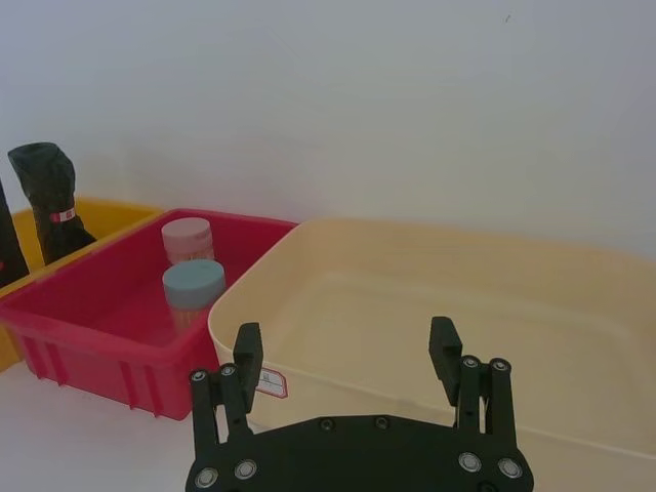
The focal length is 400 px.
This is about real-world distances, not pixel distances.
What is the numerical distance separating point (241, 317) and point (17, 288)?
0.19 metres

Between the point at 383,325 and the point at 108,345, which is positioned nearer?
the point at 108,345

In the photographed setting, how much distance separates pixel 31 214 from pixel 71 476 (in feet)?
1.10

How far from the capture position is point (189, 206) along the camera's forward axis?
0.52m

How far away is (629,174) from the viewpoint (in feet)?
1.16

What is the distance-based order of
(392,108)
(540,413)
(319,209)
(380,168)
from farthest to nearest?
(319,209) → (380,168) → (392,108) → (540,413)

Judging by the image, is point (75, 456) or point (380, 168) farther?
point (380, 168)

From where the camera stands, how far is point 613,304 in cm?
39.1

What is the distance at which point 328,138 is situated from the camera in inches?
17.17

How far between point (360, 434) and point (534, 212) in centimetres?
35.6

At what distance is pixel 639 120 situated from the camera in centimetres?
33.4

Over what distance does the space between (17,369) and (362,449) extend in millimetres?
368

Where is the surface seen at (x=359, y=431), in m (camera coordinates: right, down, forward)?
(0.008, 0.052, 0.112)

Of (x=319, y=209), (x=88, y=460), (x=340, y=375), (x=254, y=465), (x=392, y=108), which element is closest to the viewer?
(x=254, y=465)

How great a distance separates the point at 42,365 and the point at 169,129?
0.29 m

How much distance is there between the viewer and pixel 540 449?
0.20 meters

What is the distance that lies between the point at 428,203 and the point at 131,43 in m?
0.38

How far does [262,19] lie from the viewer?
15.75 inches

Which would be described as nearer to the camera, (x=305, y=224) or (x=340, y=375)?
(x=340, y=375)

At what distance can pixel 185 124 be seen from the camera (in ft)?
1.55

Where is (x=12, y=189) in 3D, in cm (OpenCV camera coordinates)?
(-45.7, -8.2, 57.4)

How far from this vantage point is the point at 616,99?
1.092 feet

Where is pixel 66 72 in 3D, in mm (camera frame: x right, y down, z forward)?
(-319, -210, 482)
